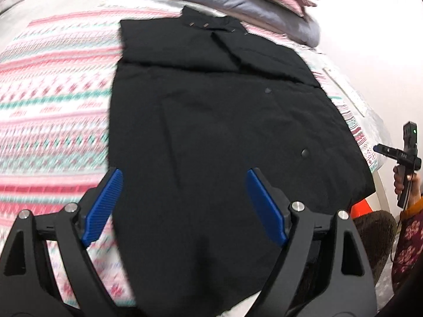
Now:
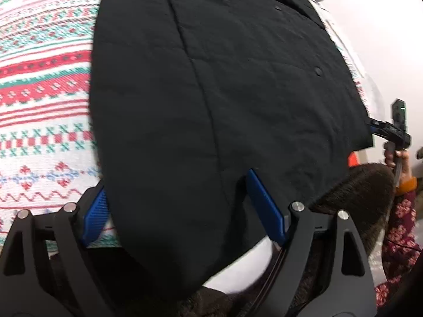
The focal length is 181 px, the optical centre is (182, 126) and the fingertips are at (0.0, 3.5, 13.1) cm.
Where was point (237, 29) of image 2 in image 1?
[224, 145]
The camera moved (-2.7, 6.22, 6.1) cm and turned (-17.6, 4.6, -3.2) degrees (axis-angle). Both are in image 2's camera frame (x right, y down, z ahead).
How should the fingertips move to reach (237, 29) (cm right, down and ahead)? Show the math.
Same point in image 1: (224, 145)
Lens distortion: too large to triangulate
Depth ≈ 17.8 cm
Right of the camera ≈ 6.3 cm
Down from the camera ≈ -11.1 cm
From the fingertips = (right, down, depth) − fingertips = (6.3, -11.1, 17.8) − (0.0, 3.5, 13.1) = (6.3, -14.6, 4.7) cm
Between the fingers? no
